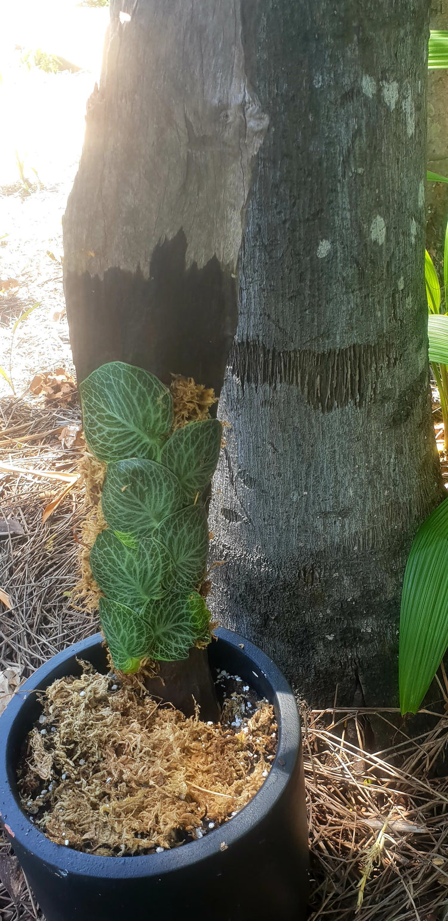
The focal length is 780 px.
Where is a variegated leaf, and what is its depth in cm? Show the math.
Position in the image: (125, 412)
Endpoints: (105, 364), (147, 459)
Apparent span = √((147 − 105)² + (459 − 364)²) = 104 px
Real span ≈ 7.8 cm
Distance = focal length × real span ÷ apparent span = 780 × 7.8 ÷ 104 = 58.5 cm
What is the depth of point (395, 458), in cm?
86.2
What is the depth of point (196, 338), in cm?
58.6
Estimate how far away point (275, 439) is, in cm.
84.6
